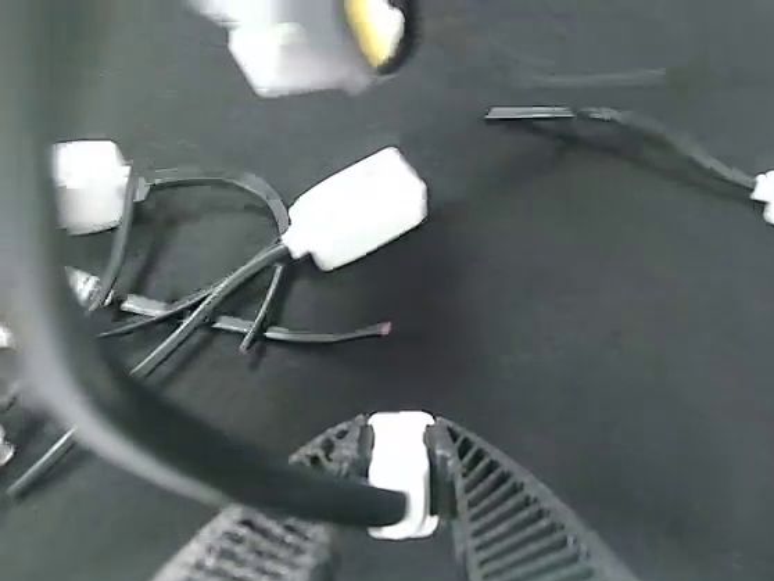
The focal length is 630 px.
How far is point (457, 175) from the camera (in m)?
0.265
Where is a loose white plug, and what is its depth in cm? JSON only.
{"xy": [357, 208], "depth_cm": 24.5}
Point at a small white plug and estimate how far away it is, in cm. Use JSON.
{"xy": [404, 479], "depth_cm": 11.4}
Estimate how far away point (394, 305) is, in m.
0.241
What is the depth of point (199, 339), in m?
0.237
